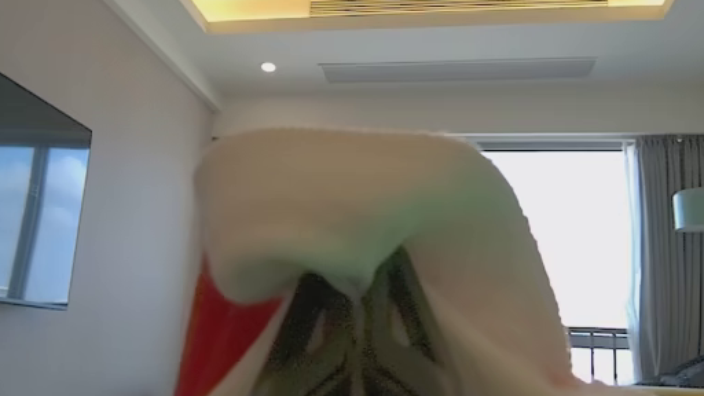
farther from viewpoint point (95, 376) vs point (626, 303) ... Point (626, 303)
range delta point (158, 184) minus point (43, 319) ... 0.91 metres
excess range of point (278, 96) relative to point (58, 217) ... 1.71 metres
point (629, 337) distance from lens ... 3.63 metres
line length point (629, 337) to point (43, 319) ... 2.83 metres
